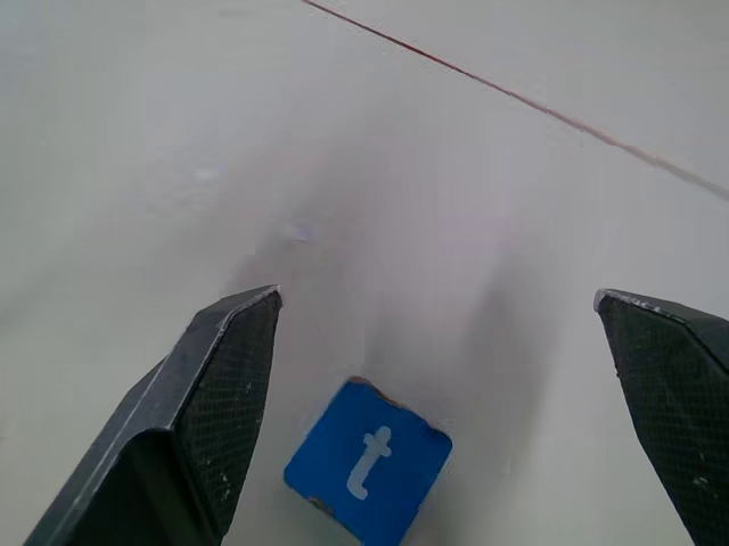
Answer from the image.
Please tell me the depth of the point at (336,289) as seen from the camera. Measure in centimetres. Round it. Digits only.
13
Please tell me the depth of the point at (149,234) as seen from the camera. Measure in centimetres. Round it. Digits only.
13
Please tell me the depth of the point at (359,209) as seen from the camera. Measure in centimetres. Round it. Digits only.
14
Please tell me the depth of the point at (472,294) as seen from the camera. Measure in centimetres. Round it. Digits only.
14
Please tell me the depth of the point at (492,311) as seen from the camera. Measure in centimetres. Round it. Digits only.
13
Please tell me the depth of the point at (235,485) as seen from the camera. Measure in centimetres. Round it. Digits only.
7
